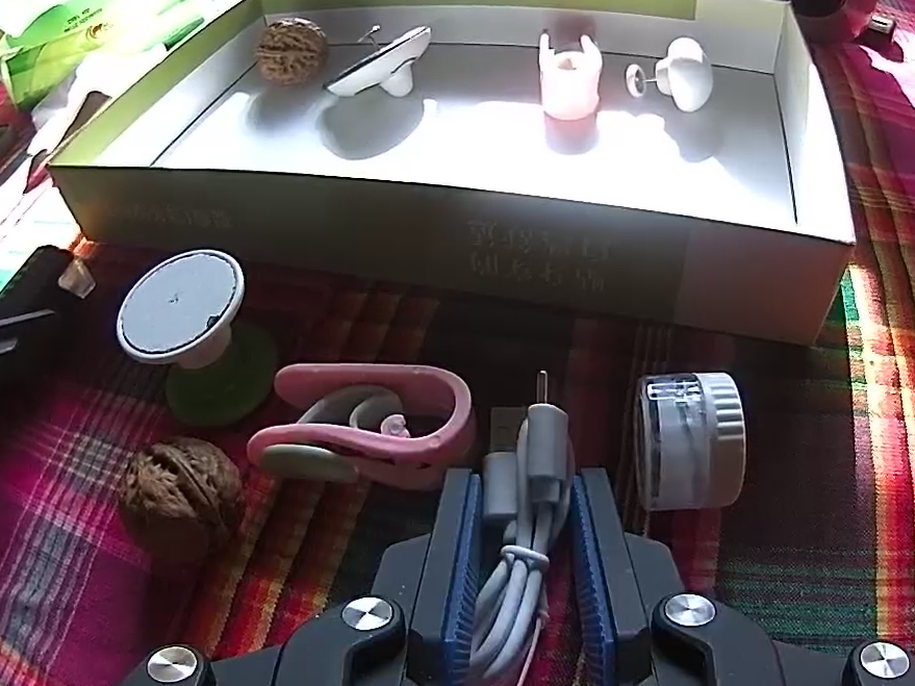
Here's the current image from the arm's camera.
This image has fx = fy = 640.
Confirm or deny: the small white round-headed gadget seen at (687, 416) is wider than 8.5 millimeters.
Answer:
yes
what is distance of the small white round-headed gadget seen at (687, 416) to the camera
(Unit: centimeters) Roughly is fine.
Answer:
Estimated at 11 centimeters.
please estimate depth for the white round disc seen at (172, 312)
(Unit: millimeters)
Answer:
Maybe 131 millimeters.
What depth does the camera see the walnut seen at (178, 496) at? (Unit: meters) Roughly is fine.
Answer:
The depth is 0.11 meters.
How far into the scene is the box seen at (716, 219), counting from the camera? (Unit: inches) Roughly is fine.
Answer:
5 inches, roughly.
